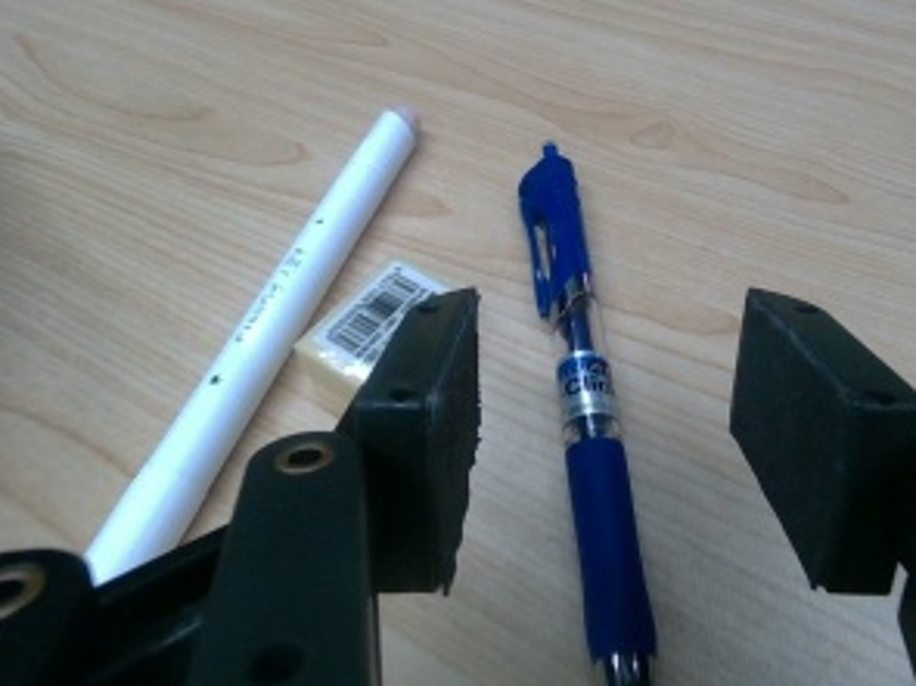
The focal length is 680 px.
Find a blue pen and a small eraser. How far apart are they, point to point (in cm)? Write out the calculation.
Blue pen: at (619, 613), depth ≈ 11.2 cm
Small eraser: at (340, 349), depth ≈ 14.1 cm
Difference across the image ≈ 6.9 cm
Depth difference = 14.1 - 11.2 = 2.9 cm
Distance = √(difference across the image² + depth difference²) = √(6.9² + 2.9²) = 7.5 cm
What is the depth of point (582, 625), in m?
0.119
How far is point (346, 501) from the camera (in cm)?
6.3
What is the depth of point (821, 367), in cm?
7.6
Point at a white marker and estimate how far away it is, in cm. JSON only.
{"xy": [144, 529], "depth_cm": 12.0}
